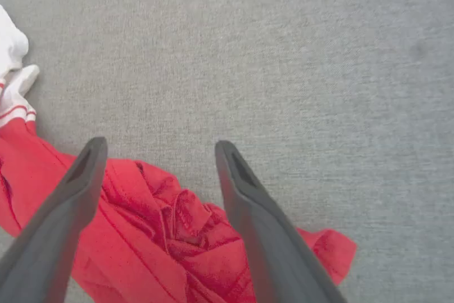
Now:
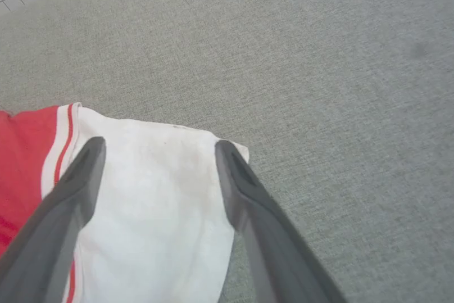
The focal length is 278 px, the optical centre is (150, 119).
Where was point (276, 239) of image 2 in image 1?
on the gripper
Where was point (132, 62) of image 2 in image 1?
out of view
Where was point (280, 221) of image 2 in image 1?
on the gripper
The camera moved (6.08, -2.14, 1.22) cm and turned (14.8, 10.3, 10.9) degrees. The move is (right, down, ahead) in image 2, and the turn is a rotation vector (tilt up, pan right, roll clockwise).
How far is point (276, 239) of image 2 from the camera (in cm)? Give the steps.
Match in image 1: it moves with the camera, so can't triangulate
Estimated depth: about 6.5 cm
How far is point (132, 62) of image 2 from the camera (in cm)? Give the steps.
Match in image 1: out of view, so can't triangulate
Estimated depth: about 22.4 cm
